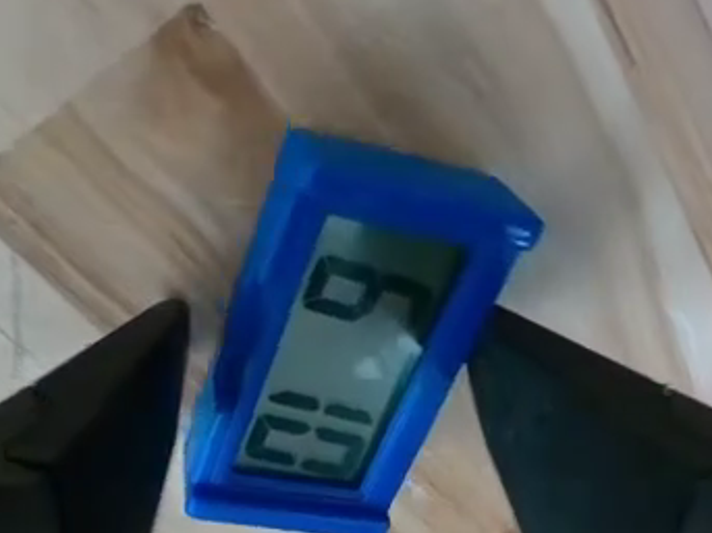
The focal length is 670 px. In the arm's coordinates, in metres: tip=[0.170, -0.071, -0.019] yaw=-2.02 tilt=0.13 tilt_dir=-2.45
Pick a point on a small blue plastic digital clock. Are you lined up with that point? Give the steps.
Small blue plastic digital clock: pixel (351, 347)
Going straight down, the gripper lands at: (323, 346)
Gap right in the picture ≈ 0.000 m
Gap up in the picture ≈ 0.012 m
Picture right, in the arm's axes = (cos(yaw), sin(yaw)) = (cos(-2.02), sin(-2.02)) = (-0.434, -0.901)
Picture up, in the arm's axes = (-sin(yaw), cos(yaw)) = (0.901, -0.434)
Move = gap right × picture right + gap up × picture up = 0.000 × (-0.434, -0.901) + 0.012 × (0.901, -0.434) = (0.011, -0.005) m
Target = tip + move = (0.170, -0.071) + (0.011, -0.005) = (0.181, -0.076) m
Distance to move = √(0.011² + (-0.005)²) = 0.012 m
Lined up (within 0.02 m)? 0.012 < 0.02, so yes
